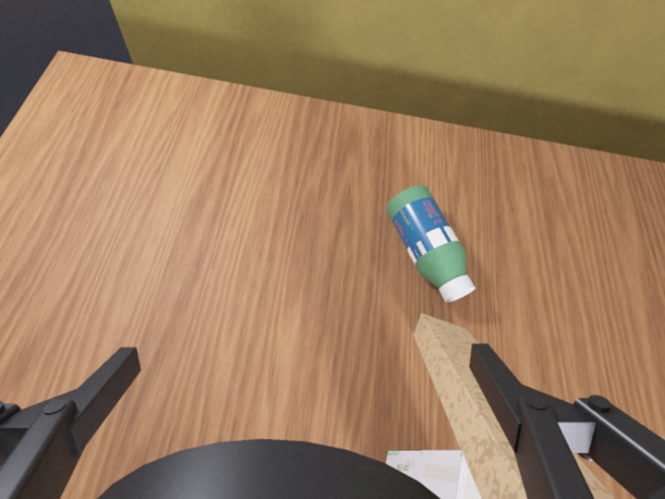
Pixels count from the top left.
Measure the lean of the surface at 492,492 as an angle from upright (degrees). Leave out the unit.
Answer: 0
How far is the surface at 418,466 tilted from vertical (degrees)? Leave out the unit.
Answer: 0
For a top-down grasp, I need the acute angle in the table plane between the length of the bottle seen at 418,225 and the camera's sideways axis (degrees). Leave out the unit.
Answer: 68
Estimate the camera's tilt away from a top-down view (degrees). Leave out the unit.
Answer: 28
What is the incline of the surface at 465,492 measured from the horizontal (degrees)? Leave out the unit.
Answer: 0
